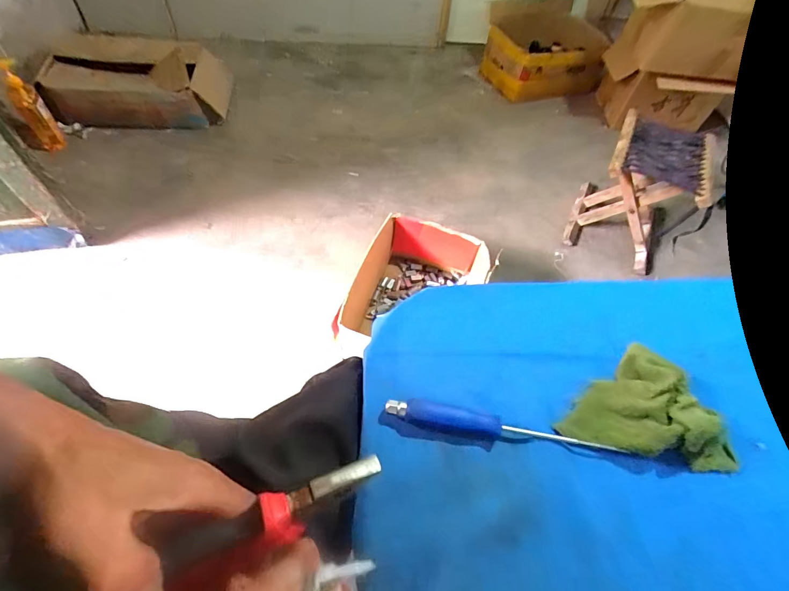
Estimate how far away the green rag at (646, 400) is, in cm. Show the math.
Edge pixels: (557, 422), (737, 471)
Actual size ≈ 14.8 cm
Apparent size = √((737 - 557)² + (471 - 422)²) = 187 px
Focal length ≈ 400 px
Depth = focal length × actual size / apparent size = 400 × 14.8 / 187 = 31.7 cm
